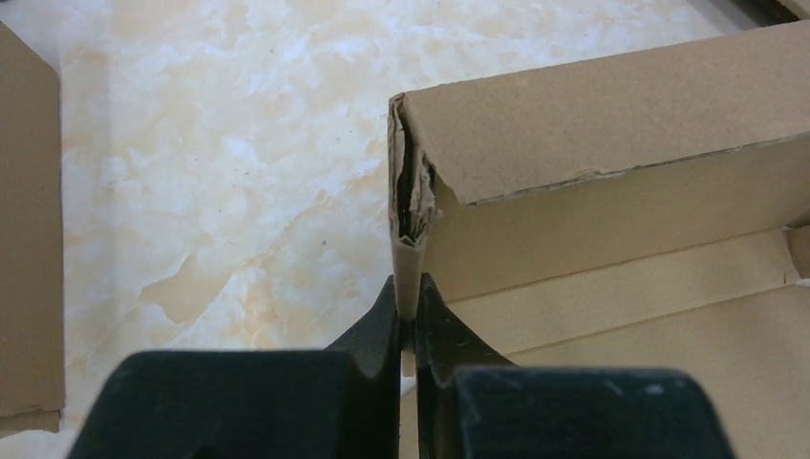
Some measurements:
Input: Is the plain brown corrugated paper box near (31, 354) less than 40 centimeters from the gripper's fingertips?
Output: yep
